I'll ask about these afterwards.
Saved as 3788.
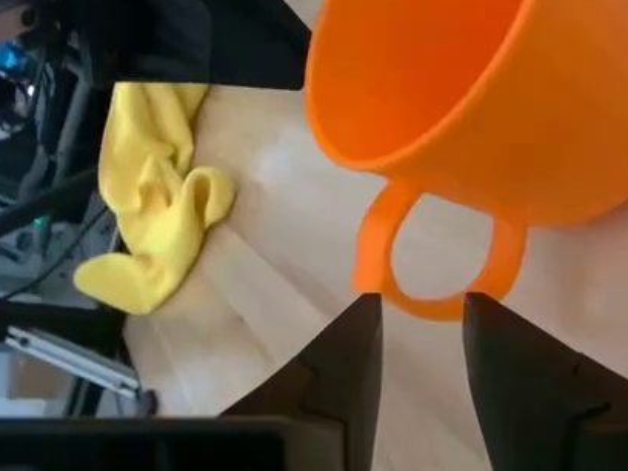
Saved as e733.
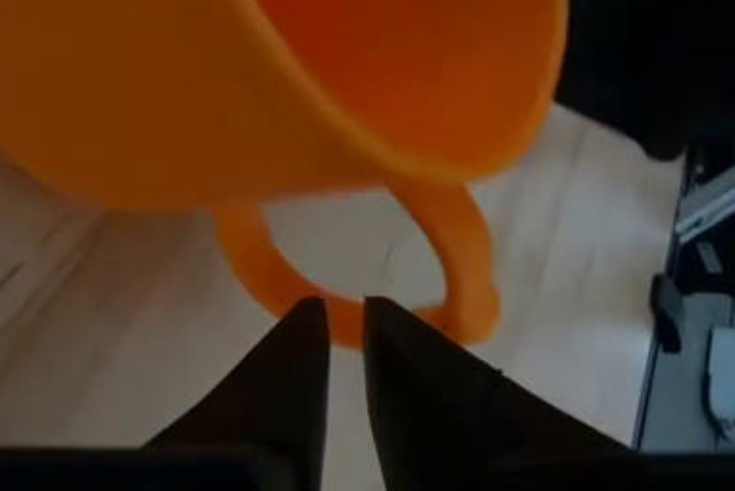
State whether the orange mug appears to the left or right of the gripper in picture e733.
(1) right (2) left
2
